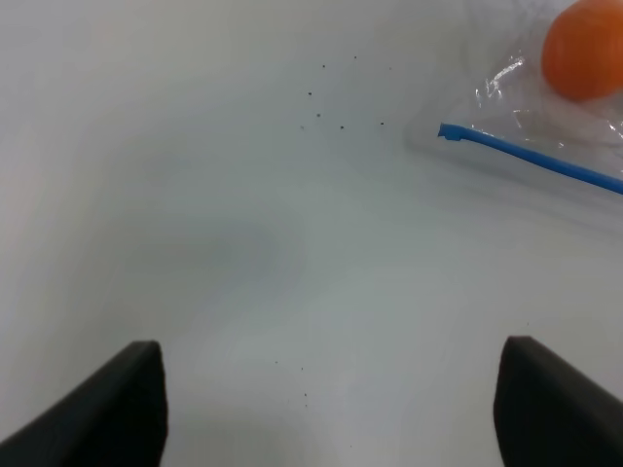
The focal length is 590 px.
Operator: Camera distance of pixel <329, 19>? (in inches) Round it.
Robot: ~22in
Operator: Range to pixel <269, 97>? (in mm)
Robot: ~509mm
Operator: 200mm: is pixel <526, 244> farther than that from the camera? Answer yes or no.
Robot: Yes
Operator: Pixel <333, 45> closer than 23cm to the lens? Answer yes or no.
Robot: No
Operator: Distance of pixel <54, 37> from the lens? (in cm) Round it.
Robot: ~55cm
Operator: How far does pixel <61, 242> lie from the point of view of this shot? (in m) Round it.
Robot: ~0.43m
